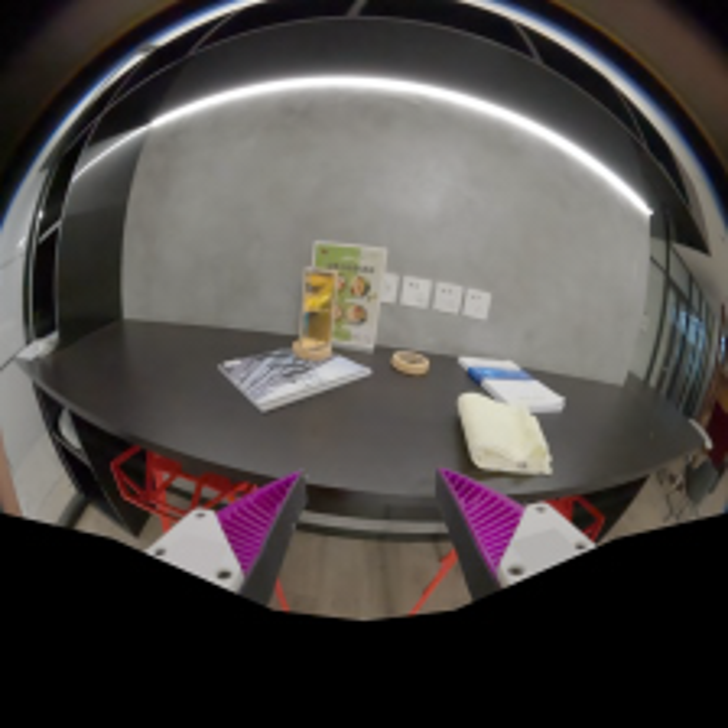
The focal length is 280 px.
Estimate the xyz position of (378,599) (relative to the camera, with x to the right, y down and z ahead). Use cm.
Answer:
(6.2, 103.6, 91.1)

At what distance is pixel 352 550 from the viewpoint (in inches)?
46.12

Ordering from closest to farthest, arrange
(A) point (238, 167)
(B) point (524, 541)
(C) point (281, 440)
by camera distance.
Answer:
(B) point (524, 541) < (C) point (281, 440) < (A) point (238, 167)

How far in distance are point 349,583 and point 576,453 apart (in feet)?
3.58

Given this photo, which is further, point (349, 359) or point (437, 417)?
point (349, 359)

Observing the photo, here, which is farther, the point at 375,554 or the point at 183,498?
the point at 183,498

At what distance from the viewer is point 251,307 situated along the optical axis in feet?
2.86

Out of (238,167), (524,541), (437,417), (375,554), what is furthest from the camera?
(375,554)

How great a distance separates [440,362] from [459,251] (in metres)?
0.35

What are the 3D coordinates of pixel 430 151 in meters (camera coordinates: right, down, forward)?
(0.207, -0.664, 0.686)

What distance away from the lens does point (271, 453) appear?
0.39m

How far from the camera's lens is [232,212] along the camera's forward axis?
759mm

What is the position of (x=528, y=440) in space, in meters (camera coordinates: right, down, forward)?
(0.304, 0.143, 0.452)

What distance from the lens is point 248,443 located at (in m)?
0.40

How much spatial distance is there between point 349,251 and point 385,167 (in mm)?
303

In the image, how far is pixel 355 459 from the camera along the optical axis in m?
0.41

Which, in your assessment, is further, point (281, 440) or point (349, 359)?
point (349, 359)

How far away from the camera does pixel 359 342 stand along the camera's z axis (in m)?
0.85

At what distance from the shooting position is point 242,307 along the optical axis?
0.87m

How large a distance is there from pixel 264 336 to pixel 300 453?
22.09 inches

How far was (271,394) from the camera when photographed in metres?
0.53

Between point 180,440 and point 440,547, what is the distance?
138.6 cm

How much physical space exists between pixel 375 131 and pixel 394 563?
69.21 inches
